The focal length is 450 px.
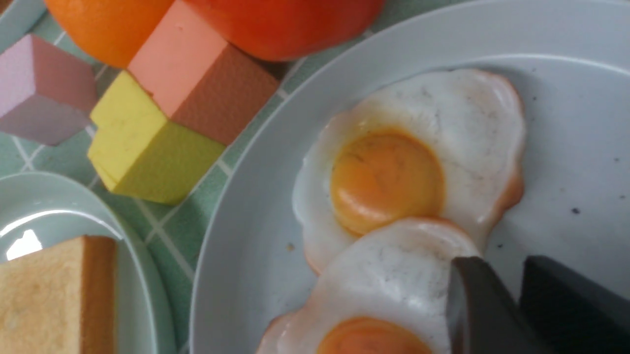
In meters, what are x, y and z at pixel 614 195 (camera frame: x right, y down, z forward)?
(0.084, 0.003, 0.129)

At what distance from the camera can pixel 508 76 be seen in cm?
14.6

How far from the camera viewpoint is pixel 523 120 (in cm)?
13.9

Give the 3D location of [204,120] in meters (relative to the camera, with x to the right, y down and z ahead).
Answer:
(-0.047, -0.025, 0.175)

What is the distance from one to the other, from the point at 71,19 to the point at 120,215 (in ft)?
0.274

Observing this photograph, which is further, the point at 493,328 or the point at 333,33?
the point at 333,33

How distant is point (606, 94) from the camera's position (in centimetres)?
13.4

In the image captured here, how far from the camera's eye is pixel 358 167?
15.1cm

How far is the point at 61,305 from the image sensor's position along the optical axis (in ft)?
0.591

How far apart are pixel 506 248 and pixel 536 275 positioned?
1.42 inches

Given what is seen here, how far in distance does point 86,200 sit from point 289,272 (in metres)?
0.104

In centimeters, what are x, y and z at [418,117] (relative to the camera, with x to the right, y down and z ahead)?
(3.2, -2.3, 15.0)

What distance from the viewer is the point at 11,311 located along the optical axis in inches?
7.51

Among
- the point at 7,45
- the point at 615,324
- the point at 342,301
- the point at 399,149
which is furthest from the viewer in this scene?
the point at 7,45

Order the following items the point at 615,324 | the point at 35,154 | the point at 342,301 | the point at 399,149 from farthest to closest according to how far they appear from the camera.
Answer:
the point at 35,154 → the point at 399,149 → the point at 342,301 → the point at 615,324

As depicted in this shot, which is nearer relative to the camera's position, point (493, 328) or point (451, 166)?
point (493, 328)

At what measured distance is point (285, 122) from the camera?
164mm

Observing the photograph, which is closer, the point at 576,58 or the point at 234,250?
the point at 576,58

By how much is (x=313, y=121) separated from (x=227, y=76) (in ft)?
0.122

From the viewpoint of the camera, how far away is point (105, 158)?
170 mm

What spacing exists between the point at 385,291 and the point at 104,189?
15.2cm

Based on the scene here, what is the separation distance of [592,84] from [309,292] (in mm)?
111

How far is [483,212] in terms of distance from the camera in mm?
131
